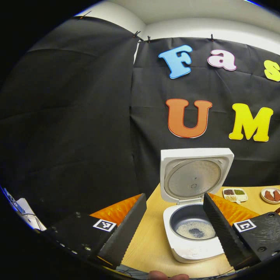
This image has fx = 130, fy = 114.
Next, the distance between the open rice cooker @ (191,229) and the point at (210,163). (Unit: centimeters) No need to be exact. Roughly 31 cm.
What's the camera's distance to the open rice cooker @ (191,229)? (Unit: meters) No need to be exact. About 0.32 m.
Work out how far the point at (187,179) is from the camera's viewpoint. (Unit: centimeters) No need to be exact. Somewhere near 33 cm.
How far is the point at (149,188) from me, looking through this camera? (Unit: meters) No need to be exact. The camera is 0.96 m from the point at (149,188).
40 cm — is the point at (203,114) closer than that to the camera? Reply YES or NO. NO
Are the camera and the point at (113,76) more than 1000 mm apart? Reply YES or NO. NO
